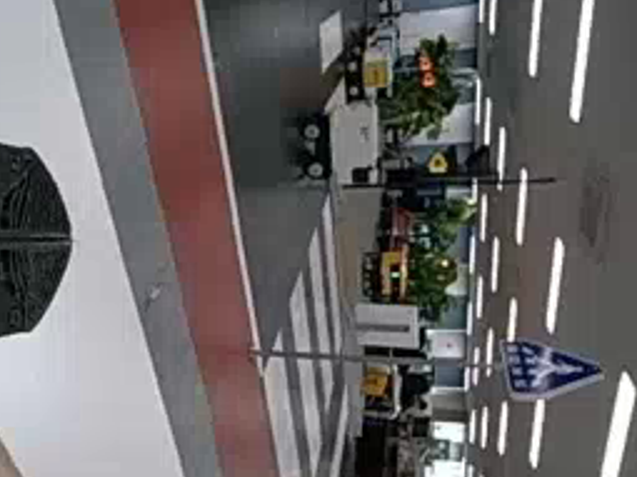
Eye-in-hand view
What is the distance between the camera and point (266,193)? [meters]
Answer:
Roughly 3.995 m.
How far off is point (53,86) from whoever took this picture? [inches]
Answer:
15.2 in from the camera.
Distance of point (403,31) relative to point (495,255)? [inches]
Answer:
Around 267.5 in.
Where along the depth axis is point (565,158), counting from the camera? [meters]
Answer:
The camera is 6.441 m from point (565,158).
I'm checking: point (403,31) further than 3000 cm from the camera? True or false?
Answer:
False.
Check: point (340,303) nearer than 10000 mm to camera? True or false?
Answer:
True.
